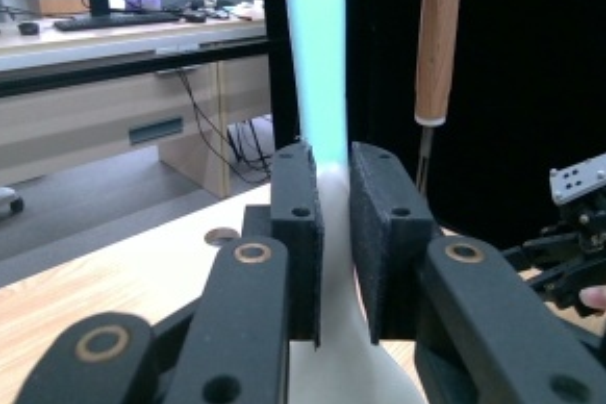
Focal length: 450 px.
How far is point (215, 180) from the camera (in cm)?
195.0
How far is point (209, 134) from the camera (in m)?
1.829
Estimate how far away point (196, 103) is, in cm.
172.7
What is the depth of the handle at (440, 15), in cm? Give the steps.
Actual span ~ 1.7 cm
Edge pixels: (420, 14), (456, 17)
Apparent span = sqrt((456 - 420)**2 + (17 - 14)**2) = 36 px
Distance from the camera = focal length * actual span / apparent span = 450 * 1.7 / 36 = 21.2 cm
